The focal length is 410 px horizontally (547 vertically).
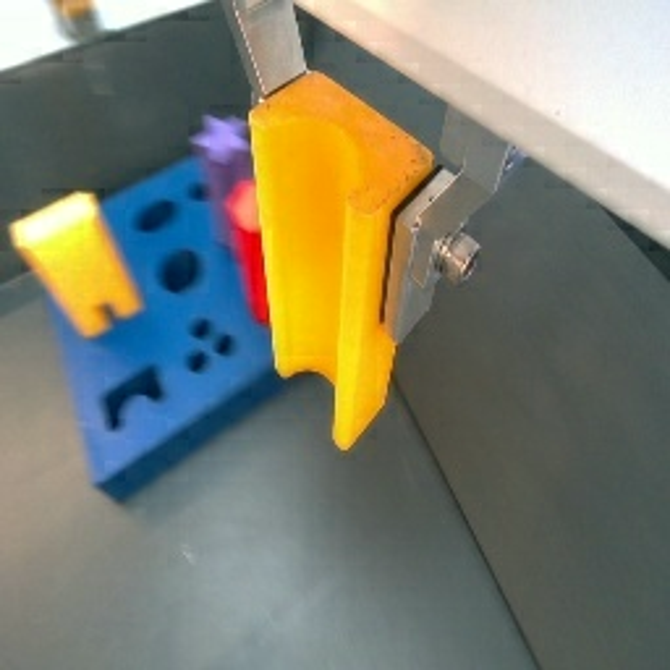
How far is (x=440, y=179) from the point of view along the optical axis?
107 millimetres

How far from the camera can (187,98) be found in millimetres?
464

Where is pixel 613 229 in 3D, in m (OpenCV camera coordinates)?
(0.213, -0.059, 0.301)

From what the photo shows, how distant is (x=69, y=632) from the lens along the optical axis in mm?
332

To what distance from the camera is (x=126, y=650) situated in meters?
0.329

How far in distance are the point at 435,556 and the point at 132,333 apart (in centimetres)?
31.8

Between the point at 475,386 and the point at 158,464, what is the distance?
289 mm

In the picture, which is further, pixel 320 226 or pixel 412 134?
pixel 412 134

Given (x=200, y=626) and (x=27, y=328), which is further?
(x=27, y=328)

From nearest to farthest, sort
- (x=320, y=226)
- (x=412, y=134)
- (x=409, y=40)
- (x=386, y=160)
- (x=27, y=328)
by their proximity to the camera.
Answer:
(x=409, y=40) < (x=386, y=160) < (x=320, y=226) < (x=412, y=134) < (x=27, y=328)

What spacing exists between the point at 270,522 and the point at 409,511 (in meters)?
0.127

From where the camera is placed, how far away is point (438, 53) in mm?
74

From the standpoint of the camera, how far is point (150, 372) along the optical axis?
14.84 inches

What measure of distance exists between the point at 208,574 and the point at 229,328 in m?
0.165

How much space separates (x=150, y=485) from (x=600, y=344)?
0.390 meters

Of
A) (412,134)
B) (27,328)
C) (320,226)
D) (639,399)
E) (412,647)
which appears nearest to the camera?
(320,226)

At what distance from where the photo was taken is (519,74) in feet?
0.215

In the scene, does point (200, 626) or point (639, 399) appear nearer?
point (639, 399)

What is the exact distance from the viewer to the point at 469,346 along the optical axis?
14.47 inches

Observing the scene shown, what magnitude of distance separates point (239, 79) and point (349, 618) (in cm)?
44.5

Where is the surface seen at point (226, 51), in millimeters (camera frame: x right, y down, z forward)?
(-114, -240, 456)

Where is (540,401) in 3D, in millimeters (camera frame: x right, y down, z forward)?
(172, 41, 328)

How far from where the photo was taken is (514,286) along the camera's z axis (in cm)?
34.4
